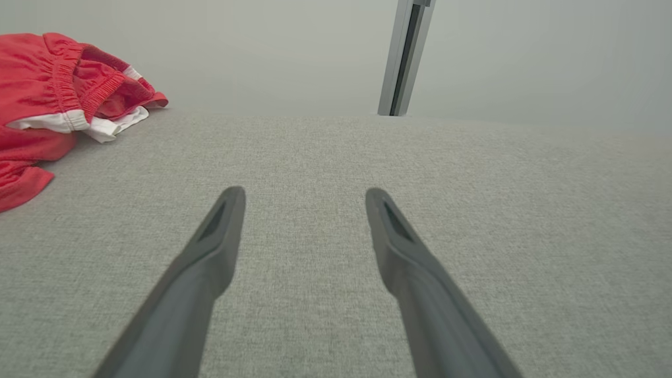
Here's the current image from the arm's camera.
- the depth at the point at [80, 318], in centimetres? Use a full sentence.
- Relative to the camera, the point at [80, 318] sits at a depth of 16.5 cm.
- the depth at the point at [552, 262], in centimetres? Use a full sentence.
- Relative to the camera, the point at [552, 262] sits at a depth of 22.8 cm.
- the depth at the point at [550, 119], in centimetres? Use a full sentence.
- Relative to the camera, the point at [550, 119] sits at a depth of 78.2 cm.
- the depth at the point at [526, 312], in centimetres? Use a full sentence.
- Relative to the camera, the point at [526, 312] sits at a depth of 19.6 cm.
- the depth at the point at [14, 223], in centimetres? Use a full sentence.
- Relative to the camera, the point at [14, 223] sits at a depth of 21.4 cm.
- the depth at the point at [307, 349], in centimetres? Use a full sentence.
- Relative to the camera, the point at [307, 349] sits at a depth of 16.7 cm.
